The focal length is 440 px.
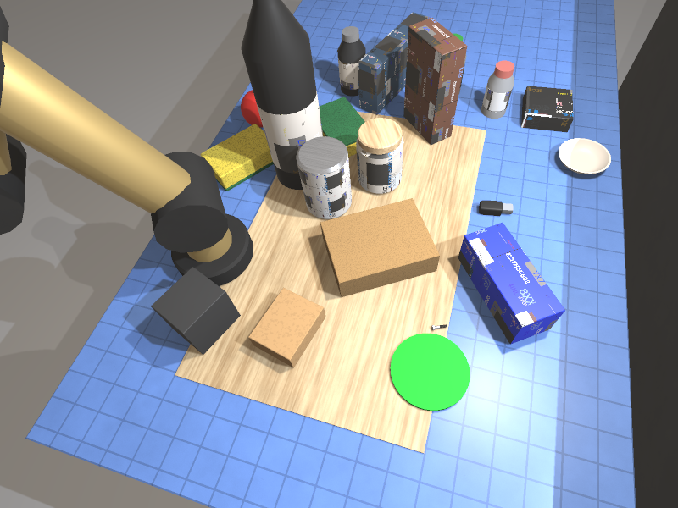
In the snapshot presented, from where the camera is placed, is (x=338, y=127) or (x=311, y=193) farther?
(x=338, y=127)

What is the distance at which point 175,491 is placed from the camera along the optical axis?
0.502 metres

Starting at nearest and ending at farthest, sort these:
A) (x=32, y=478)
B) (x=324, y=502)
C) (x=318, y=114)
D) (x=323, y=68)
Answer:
(x=324, y=502), (x=318, y=114), (x=323, y=68), (x=32, y=478)

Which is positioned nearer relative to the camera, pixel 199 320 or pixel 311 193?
pixel 199 320

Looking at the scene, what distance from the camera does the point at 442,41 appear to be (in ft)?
2.091

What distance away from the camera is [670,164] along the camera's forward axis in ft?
3.135

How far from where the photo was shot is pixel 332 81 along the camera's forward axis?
0.885 meters

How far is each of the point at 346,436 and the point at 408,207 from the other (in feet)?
1.061

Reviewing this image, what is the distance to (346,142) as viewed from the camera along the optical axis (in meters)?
0.737

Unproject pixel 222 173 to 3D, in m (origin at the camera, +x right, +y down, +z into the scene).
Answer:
(-0.190, -0.131, 0.718)

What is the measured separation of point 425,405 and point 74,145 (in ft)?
1.536

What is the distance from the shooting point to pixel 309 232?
2.241 ft

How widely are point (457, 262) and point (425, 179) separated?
16.6 centimetres

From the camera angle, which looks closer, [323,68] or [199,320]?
[199,320]

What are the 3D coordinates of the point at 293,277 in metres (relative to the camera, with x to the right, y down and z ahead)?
(-0.066, 0.034, 0.641)

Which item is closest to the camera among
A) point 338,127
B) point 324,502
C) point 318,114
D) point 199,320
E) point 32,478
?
point 324,502

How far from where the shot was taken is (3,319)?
1730 mm

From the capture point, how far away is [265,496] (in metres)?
0.492

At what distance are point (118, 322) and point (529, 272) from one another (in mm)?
563

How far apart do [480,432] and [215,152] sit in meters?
0.582

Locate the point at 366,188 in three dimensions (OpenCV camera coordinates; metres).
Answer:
(0.044, -0.106, 0.709)

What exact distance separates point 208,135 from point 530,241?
1927 mm

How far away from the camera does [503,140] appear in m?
0.760
